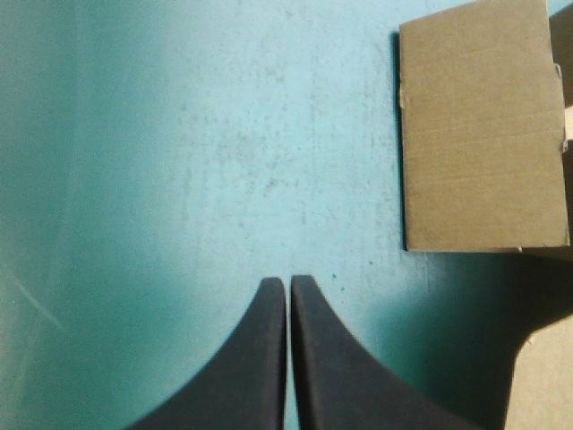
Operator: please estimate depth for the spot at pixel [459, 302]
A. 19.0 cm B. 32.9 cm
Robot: B
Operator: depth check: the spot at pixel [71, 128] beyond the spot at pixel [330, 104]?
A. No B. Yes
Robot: A
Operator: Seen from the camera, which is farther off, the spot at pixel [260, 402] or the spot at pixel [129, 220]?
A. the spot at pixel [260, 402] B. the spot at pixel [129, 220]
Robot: B
